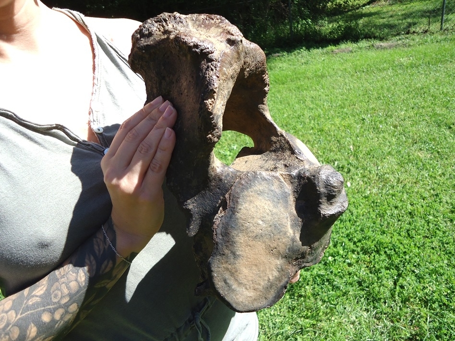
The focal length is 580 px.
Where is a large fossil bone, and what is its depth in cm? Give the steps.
Location: (261, 178)
Edge pixels: (174, 13), (282, 293)
Span in pixels = √((282 - 174)² + (293 - 13)²) = 300 px
Real span ≈ 32.0 cm
Distance from the camera = focal length × real span / span in pixels = 580 × 32.0 / 300 = 61.9 cm
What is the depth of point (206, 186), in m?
0.628
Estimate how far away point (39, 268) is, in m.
0.612
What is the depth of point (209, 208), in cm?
62.8
